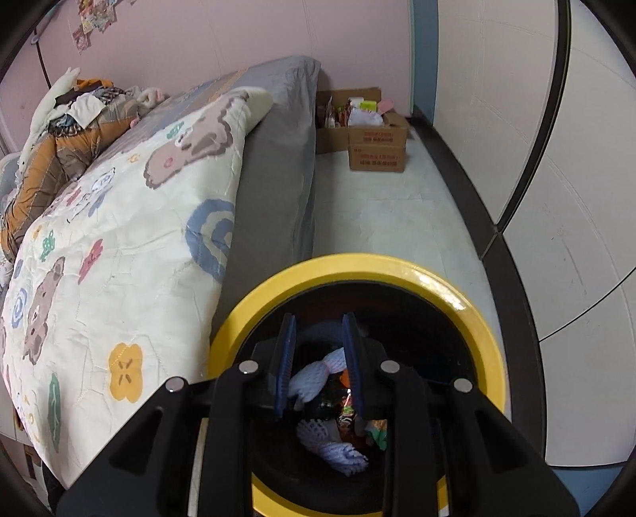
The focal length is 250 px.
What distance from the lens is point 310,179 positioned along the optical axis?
703 millimetres

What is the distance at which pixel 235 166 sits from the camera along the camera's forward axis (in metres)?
0.28

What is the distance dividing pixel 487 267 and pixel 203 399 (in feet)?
3.08

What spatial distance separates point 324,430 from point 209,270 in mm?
279

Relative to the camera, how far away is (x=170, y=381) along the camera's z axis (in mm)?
63

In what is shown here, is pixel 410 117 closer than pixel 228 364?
No

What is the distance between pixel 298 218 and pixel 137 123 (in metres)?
1.38

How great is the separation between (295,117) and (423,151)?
927 millimetres

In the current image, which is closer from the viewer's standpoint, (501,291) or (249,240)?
(249,240)

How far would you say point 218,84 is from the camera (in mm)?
969

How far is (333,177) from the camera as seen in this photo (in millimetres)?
1178

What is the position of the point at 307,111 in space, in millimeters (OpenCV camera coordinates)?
(-44, -543, 792)

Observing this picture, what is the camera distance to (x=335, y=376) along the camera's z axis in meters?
0.36

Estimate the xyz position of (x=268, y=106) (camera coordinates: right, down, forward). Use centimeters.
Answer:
(-11.9, -35.4, 48.5)

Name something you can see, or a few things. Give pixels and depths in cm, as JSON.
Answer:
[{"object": "bedspread", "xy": [119, 247], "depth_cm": 23.8}]

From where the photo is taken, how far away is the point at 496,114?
0.51 meters

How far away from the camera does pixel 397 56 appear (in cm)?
104.9

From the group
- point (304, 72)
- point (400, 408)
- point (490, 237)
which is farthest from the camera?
point (304, 72)
